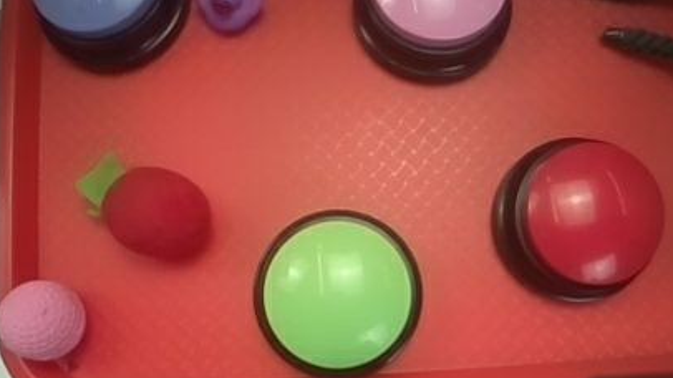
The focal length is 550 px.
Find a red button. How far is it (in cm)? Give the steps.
Location: (581, 214)
Edge pixels: (590, 141), (590, 289)
Size in pixels = 289 - 141 = 148 px
Actual size ≈ 7.4 cm
Distance = focal length · actual size / size in pixels = 550 · 7.4 / 148 = 27.5 cm
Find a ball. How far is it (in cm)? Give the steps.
Location: (40, 319)
Edge pixels: (40, 281), (40, 362)
Size in pixels = 362 - 281 = 81 px
Actual size ≈ 4.1 cm
Distance = focal length · actual size / size in pixels = 550 · 4.1 / 81 = 27.8 cm
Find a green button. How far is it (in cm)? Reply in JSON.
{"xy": [340, 290], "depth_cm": 26.6}
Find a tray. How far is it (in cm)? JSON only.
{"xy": [358, 131], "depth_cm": 30.9}
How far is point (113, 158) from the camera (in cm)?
29.9
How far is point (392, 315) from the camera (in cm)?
26.8
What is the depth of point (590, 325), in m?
0.30
